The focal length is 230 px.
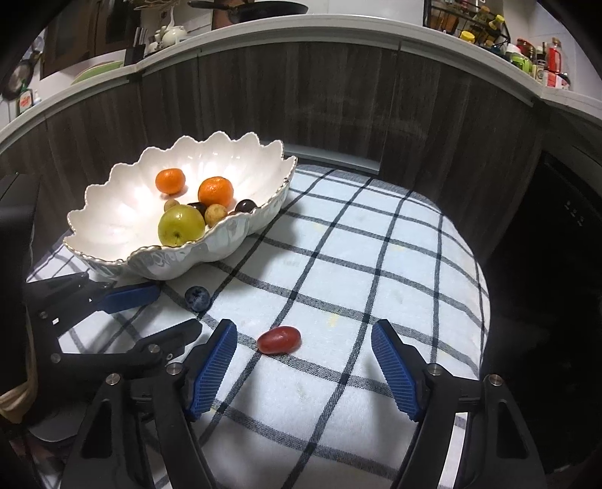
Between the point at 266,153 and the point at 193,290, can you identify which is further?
the point at 266,153

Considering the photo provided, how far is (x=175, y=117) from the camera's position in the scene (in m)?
0.642

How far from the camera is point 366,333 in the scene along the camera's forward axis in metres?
0.164

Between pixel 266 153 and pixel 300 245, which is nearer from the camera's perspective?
pixel 300 245

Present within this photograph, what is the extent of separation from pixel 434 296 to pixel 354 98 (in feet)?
1.621

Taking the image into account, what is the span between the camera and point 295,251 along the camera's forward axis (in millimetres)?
228

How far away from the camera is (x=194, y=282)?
19.5 centimetres

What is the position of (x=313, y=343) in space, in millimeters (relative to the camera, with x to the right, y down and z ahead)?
(6, 60, 159)

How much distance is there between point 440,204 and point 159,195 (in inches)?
25.19

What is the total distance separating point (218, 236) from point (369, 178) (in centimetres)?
26.5

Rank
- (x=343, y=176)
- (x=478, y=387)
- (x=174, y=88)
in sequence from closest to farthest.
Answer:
(x=478, y=387)
(x=343, y=176)
(x=174, y=88)

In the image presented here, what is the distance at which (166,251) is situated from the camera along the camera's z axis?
133 millimetres

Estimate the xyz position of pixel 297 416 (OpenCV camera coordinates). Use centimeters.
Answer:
(-0.4, 9.7, 12.0)

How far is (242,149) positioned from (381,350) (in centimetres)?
31.6

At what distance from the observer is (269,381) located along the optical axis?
137 millimetres

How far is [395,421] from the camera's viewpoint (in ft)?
0.368

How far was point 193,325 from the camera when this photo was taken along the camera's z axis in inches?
5.51
